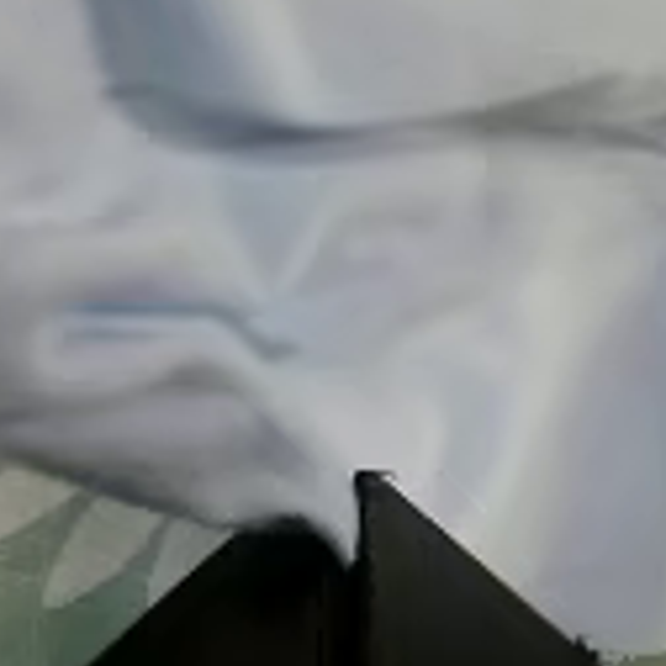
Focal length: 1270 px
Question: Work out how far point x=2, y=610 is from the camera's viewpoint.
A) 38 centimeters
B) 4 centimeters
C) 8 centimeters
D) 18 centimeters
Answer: D

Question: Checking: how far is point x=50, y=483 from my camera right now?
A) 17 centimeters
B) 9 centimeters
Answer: A

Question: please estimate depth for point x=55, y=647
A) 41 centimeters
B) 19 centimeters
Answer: B

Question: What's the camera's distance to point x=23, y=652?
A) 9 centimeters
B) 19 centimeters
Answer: B

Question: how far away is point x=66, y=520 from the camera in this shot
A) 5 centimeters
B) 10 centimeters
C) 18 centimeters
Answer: C

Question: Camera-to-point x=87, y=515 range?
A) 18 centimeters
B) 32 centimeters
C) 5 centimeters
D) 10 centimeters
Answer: A

